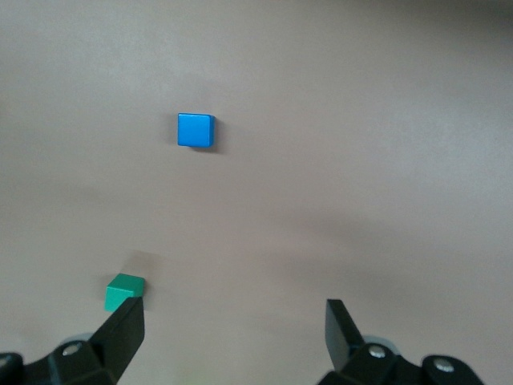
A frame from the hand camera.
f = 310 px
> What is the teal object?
It is a small cube-shaped block.
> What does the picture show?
A blue block and a teal block lie on a plain pale surface, with two black gripper fingers at the bottom edge.
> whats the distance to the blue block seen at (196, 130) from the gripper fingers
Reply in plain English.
Distance from the fingertips to the blue block seen at (196, 130): 36.8 cm.
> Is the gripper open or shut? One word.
Open
